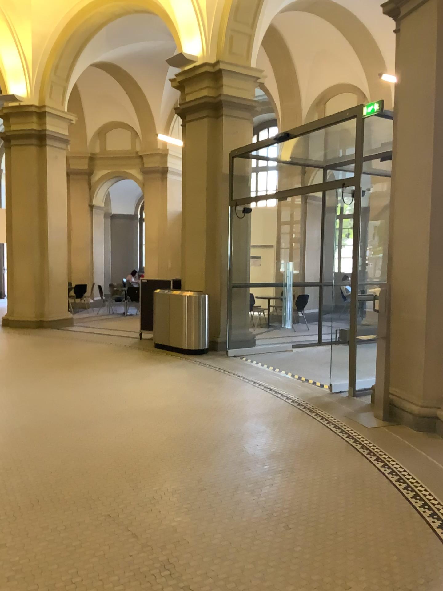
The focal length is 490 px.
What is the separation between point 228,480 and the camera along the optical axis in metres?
3.41

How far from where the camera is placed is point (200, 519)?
289 cm

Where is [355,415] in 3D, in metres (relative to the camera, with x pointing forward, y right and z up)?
(4.84, 1.32, -1.24)

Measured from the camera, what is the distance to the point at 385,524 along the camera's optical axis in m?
2.89

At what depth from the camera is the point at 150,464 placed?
144 inches

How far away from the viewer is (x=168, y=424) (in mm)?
4488

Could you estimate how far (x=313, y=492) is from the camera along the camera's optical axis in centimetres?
327

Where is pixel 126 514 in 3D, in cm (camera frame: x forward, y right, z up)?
(294, -56, -135)

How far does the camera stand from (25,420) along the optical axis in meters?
4.52

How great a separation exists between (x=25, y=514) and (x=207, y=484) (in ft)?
3.77

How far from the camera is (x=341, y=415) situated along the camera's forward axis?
4.83m

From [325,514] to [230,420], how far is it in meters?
1.76

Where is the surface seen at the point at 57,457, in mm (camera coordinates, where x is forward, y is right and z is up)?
(3748, -1241, -1279)

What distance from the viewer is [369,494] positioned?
3252 millimetres
